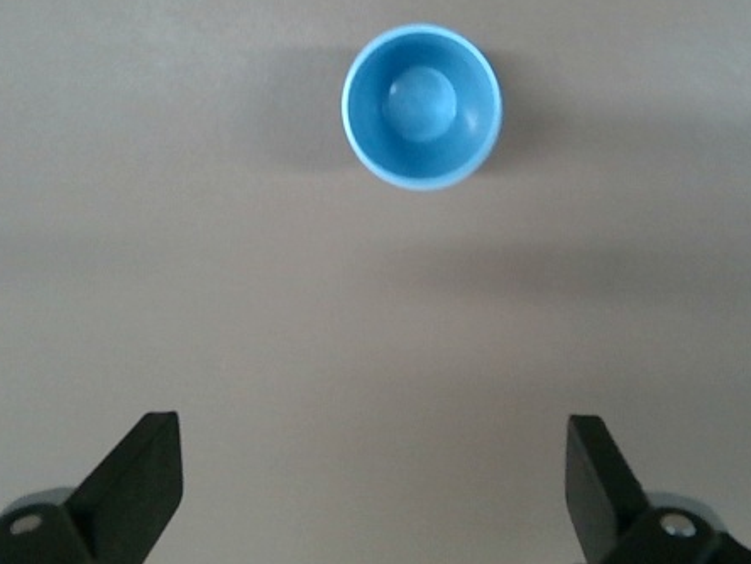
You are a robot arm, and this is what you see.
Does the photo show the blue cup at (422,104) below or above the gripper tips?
Above.
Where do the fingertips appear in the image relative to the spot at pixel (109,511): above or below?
Above.
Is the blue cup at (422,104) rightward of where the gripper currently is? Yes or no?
Yes.
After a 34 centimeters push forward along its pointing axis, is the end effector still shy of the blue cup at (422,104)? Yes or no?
No.
